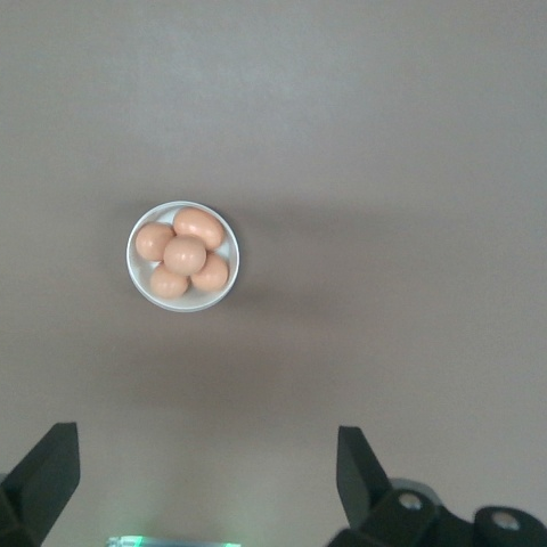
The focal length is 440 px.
Sharing only one half of the picture, left or right, which half would mostly leave out the tan egg seen at [190, 221]?
A) left
B) right
B
To move the tan egg seen at [190, 221] toward the frame edge it is already nearest, should the wrist yaw right or left?
A) left
B) right
B
